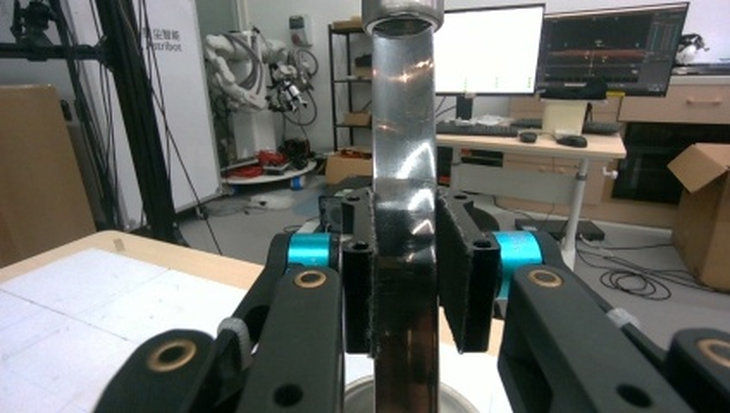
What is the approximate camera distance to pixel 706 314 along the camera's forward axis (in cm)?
137.8

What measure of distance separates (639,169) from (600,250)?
56.6 centimetres

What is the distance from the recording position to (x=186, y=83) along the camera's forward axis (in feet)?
7.40

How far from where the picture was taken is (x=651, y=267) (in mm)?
1699

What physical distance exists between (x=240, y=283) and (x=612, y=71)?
1569 mm

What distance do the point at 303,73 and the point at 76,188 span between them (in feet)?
6.41

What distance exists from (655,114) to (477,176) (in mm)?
973

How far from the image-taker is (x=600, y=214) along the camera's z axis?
2.18 m

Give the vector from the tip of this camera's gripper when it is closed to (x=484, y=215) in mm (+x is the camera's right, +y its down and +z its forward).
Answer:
(388, 27, 1128)

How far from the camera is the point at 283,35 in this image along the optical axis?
314.3 centimetres

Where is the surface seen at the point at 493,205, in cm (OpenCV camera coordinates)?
(83.4, -0.2, 243.5)

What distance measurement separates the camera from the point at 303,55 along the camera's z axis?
3.16 m

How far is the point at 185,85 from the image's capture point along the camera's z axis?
7.369 ft

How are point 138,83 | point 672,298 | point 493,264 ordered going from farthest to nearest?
point 672,298 → point 138,83 → point 493,264

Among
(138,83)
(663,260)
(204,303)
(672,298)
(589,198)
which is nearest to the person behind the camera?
(204,303)

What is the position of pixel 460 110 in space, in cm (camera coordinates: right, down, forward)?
(45.3, -45.1, 177.6)

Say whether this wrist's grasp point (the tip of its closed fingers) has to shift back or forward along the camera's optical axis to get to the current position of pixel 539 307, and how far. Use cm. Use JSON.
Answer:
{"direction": "back", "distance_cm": 5.3}

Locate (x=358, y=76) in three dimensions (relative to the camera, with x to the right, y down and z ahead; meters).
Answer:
(-0.048, -1.040, 3.008)

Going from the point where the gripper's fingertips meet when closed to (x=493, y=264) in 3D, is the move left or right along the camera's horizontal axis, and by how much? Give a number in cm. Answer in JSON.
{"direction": "right", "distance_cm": 1.7}

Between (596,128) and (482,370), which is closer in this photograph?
(482,370)

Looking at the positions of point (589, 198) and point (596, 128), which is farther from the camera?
point (589, 198)

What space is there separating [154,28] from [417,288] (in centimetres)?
244.3

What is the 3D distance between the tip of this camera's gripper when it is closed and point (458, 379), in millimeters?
293

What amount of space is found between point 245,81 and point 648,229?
2779 mm

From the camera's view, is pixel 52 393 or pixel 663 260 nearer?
pixel 52 393

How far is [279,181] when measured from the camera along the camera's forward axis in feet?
9.96

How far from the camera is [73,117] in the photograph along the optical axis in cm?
184.0
